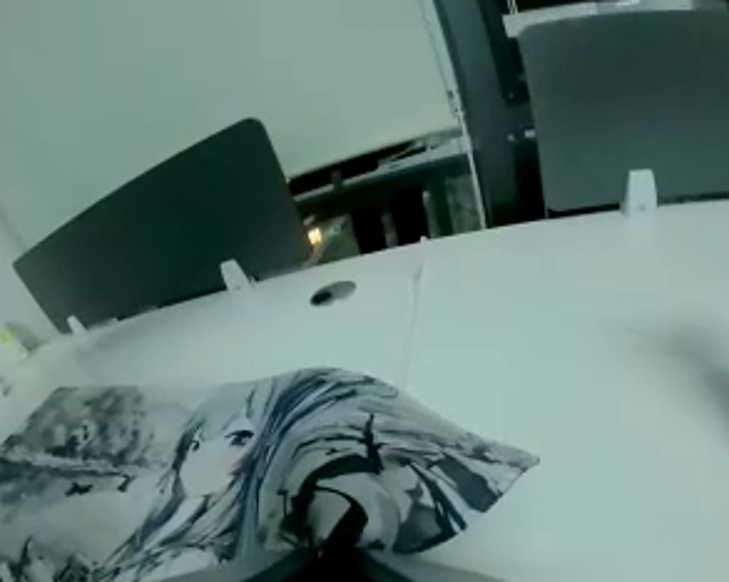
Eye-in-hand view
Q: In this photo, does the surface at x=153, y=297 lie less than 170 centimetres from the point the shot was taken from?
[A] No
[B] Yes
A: B
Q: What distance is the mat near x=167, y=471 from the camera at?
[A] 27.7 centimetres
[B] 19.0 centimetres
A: A
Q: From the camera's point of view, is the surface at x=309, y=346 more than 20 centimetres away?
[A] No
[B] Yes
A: B
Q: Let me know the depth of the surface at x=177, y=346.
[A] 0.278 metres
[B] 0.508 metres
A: B
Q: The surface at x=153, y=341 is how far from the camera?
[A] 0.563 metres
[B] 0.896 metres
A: A
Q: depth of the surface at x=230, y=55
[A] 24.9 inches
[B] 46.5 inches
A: A
